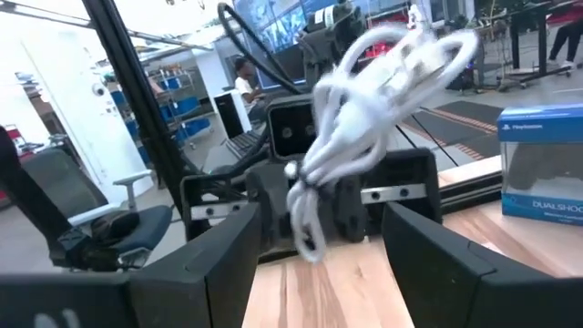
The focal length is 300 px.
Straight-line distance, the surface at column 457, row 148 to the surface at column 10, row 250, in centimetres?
458 centimetres
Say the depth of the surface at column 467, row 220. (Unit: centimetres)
56 centimetres
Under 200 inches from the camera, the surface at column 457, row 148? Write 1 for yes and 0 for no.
1
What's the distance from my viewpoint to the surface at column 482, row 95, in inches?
163 inches
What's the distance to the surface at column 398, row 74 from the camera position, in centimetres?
8 centimetres
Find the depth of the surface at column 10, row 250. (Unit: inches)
118 inches
